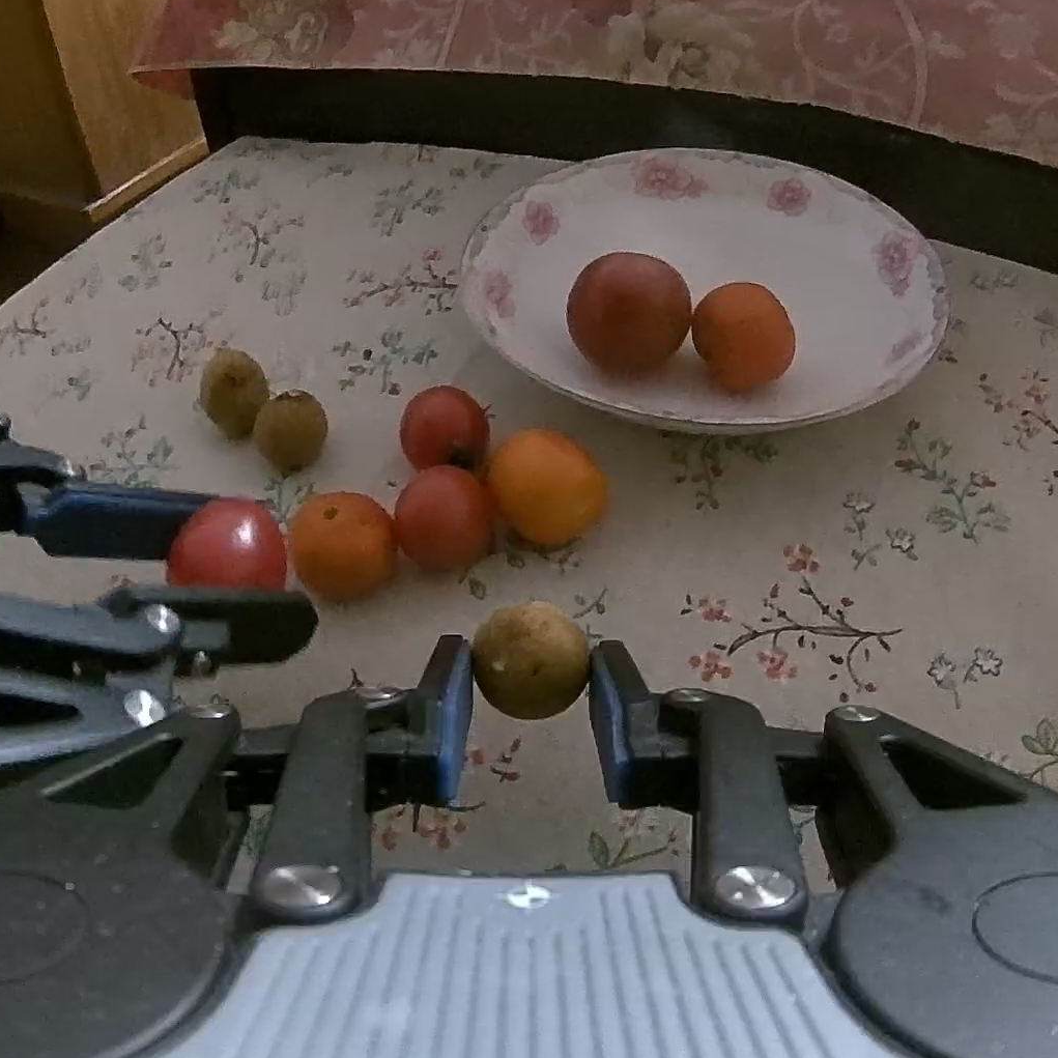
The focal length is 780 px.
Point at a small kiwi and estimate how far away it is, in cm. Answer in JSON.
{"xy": [291, 429], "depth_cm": 24.9}
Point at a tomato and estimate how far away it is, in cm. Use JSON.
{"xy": [228, 542], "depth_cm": 16.8}
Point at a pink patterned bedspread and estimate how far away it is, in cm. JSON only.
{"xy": [971, 27], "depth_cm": 25.1}
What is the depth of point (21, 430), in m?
0.285
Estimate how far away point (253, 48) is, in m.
0.414
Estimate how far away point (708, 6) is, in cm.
30.4
